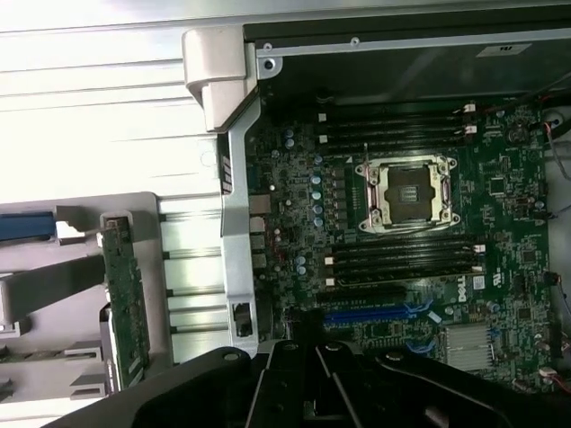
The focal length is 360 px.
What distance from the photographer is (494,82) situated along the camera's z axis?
1.031 feet

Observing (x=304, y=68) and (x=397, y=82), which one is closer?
(x=304, y=68)

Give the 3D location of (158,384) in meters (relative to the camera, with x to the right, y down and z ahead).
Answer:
(-0.031, 0.042, 0.085)

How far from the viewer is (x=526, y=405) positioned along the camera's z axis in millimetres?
76

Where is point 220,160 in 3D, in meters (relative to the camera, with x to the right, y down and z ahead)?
(-0.039, -0.033, 0.216)

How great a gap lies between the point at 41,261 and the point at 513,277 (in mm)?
486

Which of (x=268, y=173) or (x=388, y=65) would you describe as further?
(x=268, y=173)

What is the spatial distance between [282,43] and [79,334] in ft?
1.143

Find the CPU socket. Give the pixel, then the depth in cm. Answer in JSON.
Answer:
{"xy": [407, 191], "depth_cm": 35.1}

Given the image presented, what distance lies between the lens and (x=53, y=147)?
366 mm

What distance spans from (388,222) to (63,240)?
31.1 centimetres

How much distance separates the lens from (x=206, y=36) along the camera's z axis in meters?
0.200

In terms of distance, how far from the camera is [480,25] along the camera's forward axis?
0.204 meters

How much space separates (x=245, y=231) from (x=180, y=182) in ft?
0.622

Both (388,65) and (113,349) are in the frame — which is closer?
(388,65)

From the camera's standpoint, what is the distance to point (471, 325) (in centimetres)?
35.4

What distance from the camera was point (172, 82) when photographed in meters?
0.364

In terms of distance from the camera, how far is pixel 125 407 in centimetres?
7.6
